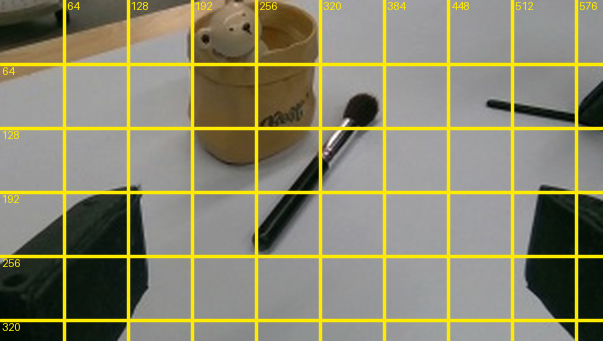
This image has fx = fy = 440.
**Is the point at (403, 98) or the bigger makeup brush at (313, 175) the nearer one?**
bigger makeup brush at (313, 175)

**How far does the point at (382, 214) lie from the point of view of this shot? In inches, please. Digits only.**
10.3

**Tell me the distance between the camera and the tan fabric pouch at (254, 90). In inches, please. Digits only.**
9.9

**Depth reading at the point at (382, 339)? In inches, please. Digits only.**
8.1

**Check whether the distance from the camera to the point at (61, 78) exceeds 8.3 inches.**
yes

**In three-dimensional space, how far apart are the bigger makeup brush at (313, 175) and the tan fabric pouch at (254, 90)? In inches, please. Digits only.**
2.5

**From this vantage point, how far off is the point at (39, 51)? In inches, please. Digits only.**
16.5

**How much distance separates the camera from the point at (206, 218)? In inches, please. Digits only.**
10.0

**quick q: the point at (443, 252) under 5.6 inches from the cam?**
no

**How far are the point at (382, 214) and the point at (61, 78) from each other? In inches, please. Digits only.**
11.0

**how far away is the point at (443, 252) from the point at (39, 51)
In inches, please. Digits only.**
16.1

